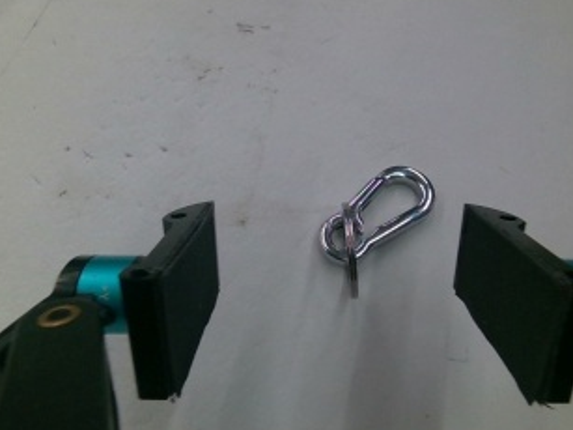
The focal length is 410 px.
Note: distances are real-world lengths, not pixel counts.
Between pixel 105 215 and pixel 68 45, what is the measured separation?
93mm

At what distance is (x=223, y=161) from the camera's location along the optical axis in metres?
0.16

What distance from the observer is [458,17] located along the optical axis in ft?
0.62

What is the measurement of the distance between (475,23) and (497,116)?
5.5cm

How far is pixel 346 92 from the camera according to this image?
0.17 metres

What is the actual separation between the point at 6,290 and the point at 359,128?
14.3cm

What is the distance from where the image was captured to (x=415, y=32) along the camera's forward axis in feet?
0.61

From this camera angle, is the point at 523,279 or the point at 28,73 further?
the point at 28,73

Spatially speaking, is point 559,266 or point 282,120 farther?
point 282,120

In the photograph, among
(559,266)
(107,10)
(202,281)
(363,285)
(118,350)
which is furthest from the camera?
(107,10)

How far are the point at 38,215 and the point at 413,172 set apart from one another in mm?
142

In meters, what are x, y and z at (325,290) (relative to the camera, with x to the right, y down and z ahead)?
(0.013, 0.026, 0.138)

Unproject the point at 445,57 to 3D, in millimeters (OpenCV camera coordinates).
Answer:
(72, -71, 180)

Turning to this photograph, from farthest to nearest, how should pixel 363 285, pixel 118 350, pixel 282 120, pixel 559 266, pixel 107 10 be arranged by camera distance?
1. pixel 107 10
2. pixel 282 120
3. pixel 363 285
4. pixel 118 350
5. pixel 559 266

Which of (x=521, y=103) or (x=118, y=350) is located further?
(x=521, y=103)

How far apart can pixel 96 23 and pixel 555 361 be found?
0.721 feet

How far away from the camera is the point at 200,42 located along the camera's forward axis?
0.19 meters

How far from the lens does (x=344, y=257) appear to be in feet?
0.46

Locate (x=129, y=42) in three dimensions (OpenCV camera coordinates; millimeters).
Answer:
(-73, -80, 188)

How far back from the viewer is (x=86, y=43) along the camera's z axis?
189 mm

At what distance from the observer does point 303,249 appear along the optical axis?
0.14 metres

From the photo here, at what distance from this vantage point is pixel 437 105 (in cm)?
16.9

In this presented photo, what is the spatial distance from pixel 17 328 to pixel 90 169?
110 millimetres
